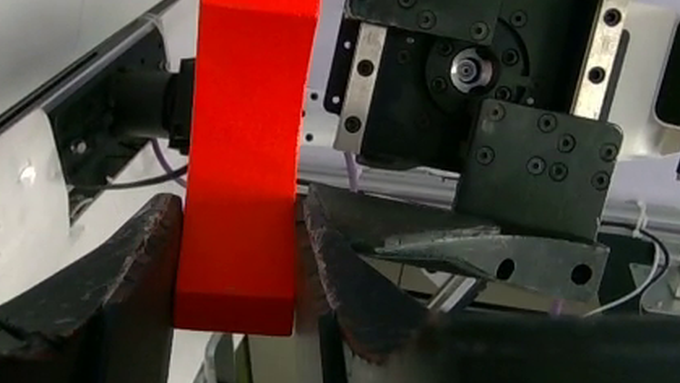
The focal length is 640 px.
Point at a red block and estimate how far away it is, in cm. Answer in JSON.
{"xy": [258, 15], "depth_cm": 13.9}
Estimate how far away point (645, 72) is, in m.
0.228
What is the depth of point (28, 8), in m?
0.485
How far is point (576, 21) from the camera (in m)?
0.228
